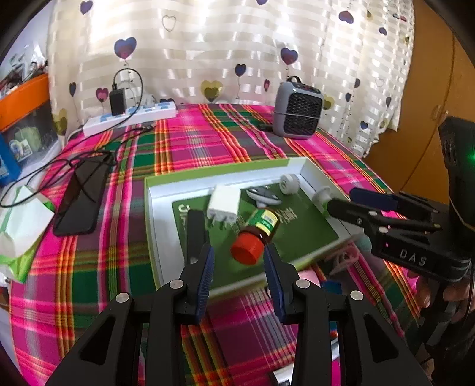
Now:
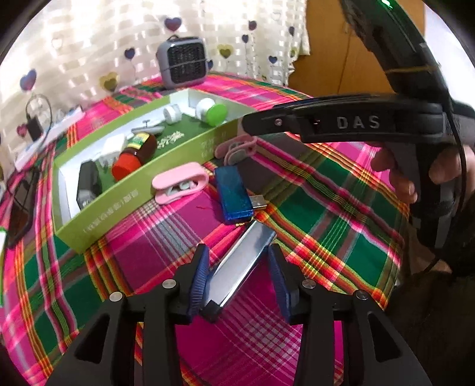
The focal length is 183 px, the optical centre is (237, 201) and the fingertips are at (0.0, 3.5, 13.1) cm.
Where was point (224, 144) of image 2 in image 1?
[335, 253]
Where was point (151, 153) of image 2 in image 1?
[271, 235]
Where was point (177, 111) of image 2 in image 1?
[296, 184]
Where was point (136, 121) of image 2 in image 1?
[252, 175]
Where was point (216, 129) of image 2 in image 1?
[341, 245]
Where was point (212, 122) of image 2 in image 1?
[326, 215]
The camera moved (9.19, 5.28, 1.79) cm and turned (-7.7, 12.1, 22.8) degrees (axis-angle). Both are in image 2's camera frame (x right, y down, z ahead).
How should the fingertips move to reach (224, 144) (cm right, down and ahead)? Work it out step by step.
Match in image 1: (335, 253)
Lens distortion: too large to triangulate
Depth by eye ≈ 18.1 cm
Right of the camera ≈ -1.3 cm
Down from the camera ≈ -5.9 cm
From the fingertips = (right, down, depth) - fingertips = (-1.3, -5.9, 18.1) - (0.0, 3.5, 13.1) = (-1.3, -9.4, 5.0) cm
Between the fingers? no
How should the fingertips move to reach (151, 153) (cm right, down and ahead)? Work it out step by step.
Match in image 1: (271, 235)
Lens distortion: too large to triangulate
Depth by eye ≈ 17.7 cm
Right of the camera ≈ -9.2 cm
Down from the camera ≈ -5.2 cm
From the fingertips = (right, down, depth) - fingertips = (-9.2, -5.2, 17.7) - (0.0, 3.5, 13.1) = (-9.2, -8.7, 4.6) cm
Between the fingers? no
